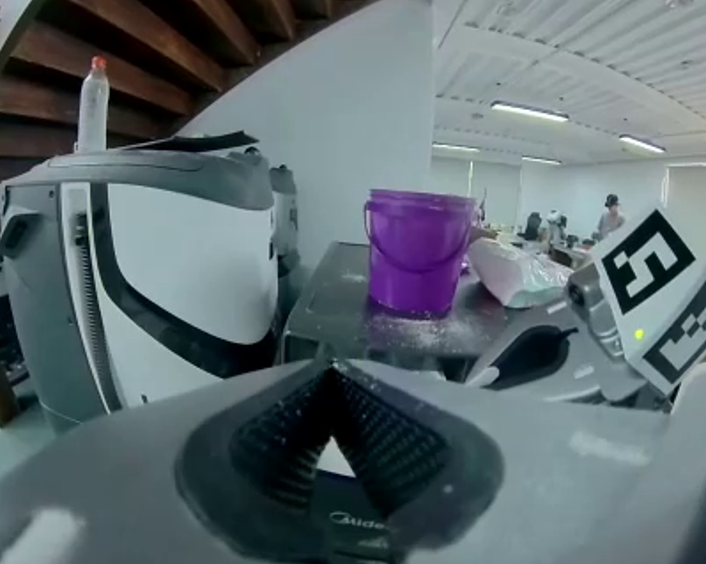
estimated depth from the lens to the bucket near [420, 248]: 34.7 centimetres
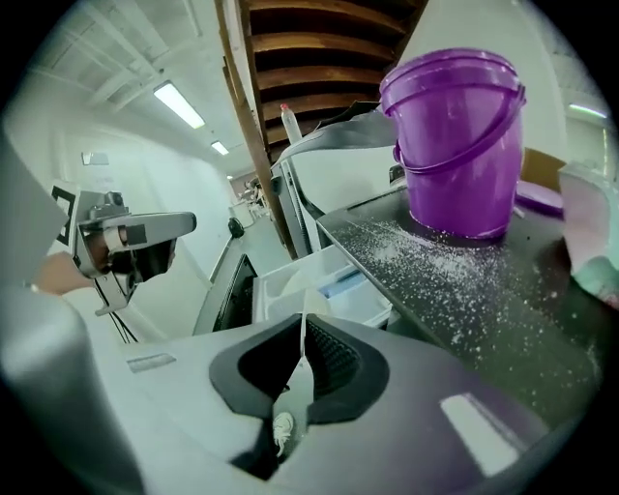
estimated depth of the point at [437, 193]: 11.2 centimetres
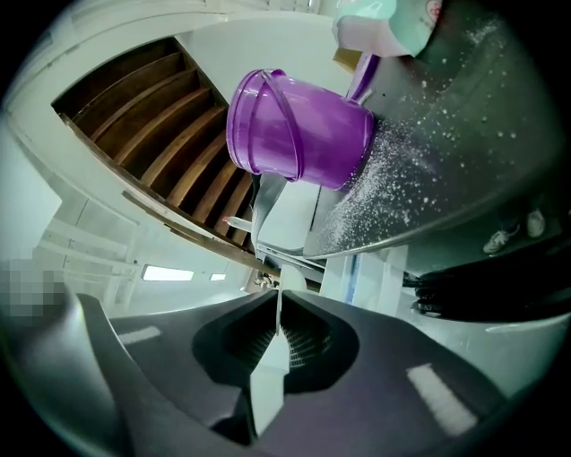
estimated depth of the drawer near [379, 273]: 14.4 centimetres
